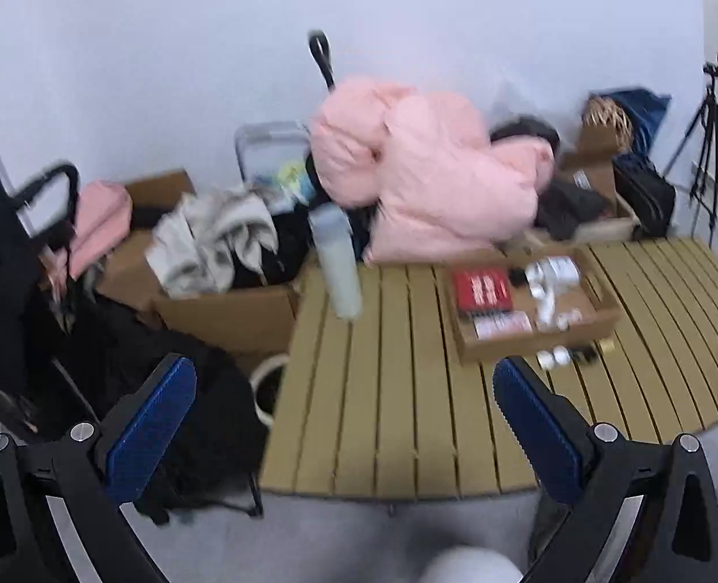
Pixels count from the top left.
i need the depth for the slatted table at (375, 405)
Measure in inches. 21.5
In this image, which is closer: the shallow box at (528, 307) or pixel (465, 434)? pixel (465, 434)
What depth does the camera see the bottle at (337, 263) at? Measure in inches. 23.7
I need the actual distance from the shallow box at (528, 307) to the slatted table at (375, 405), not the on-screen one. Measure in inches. 13.7
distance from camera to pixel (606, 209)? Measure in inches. 27.4
